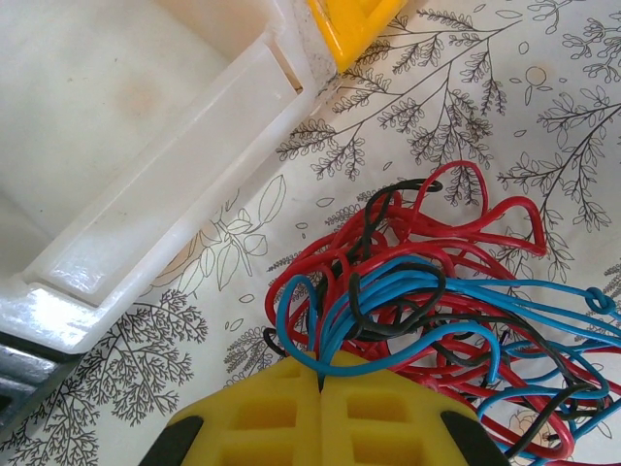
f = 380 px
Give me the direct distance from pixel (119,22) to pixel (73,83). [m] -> 0.032
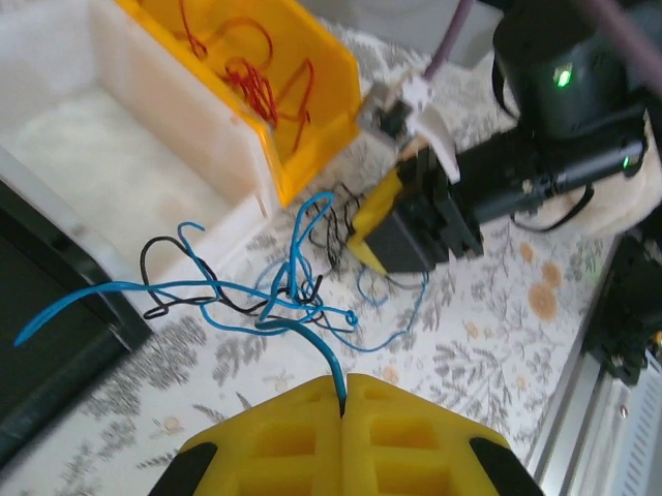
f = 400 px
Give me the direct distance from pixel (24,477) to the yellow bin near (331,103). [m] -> 0.326
